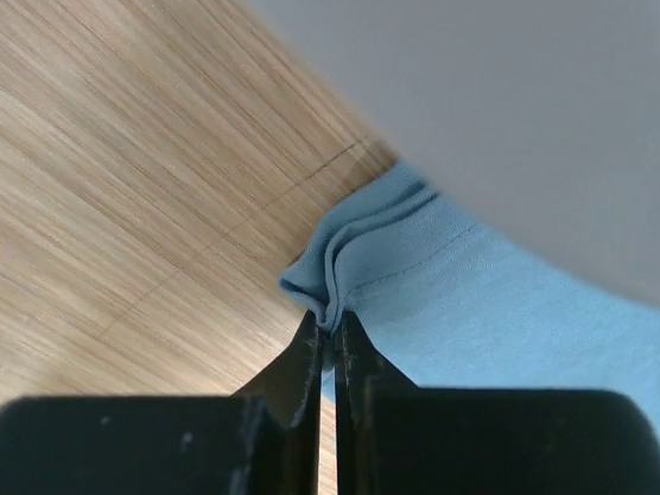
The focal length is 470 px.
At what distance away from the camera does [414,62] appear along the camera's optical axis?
118mm

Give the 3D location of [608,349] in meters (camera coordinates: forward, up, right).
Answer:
(0.165, -0.037, 0.102)

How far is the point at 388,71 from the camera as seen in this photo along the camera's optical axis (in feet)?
0.389

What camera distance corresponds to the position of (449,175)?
0.132 metres

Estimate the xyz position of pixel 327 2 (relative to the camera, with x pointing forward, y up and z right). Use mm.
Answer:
(110, 57, -1)

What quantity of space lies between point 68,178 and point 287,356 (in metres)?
0.077

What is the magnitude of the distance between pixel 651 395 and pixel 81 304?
0.211 meters

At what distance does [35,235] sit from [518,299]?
0.148 meters

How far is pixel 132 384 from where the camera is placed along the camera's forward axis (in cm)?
15.9

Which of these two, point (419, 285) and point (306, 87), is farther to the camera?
point (419, 285)

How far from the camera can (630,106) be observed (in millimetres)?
124

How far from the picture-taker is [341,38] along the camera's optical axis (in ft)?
0.375

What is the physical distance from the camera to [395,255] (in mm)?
142

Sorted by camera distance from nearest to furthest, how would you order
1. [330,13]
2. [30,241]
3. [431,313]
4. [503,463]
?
[503,463]
[330,13]
[30,241]
[431,313]

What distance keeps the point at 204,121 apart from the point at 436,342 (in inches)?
4.02

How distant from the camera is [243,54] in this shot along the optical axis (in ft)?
0.374

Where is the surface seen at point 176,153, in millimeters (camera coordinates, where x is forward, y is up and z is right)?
(124, 25, -40)

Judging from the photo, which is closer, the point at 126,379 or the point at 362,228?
the point at 362,228

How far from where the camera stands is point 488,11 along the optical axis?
4.45 inches

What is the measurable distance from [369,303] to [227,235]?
0.050m

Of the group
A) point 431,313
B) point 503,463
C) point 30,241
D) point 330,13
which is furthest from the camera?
point 431,313

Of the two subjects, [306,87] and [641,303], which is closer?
[306,87]
